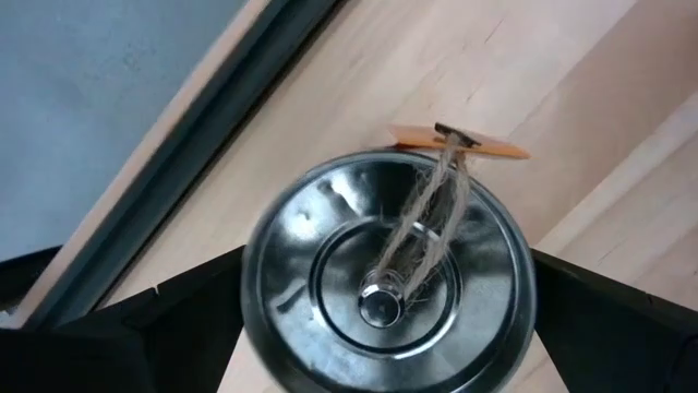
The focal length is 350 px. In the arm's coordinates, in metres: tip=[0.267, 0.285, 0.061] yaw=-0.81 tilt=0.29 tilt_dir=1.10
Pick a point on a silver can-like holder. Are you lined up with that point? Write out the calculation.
Silver can-like holder: at (388, 262)
Where the gripper would land: (384, 262)
Gap right in the picture: about 0.001 m
Gap up in the picture: about 0.006 m
Picture right, in the arm's axes = (cos(yaw), sin(yaw)) = (cos(-0.81), sin(-0.81)) = (0.689, -0.724)
Picture up, in the arm's axes = (-sin(yaw), cos(yaw)) = (0.724, 0.689)
Move = gap right * picture right + gap up * picture up = 0.001 * (0.689, -0.724) + 0.006 * (0.724, 0.689) = (0.005, 0.003) m
Goal = tip + move = (0.267, 0.285) + (0.005, 0.003) = (0.272, 0.288) m
Distance to move = sqrt(0.005^2 + 0.003^2) = 0.006 m
Lined up (within 0.02 m)? 0.006 < 0.02, so yes
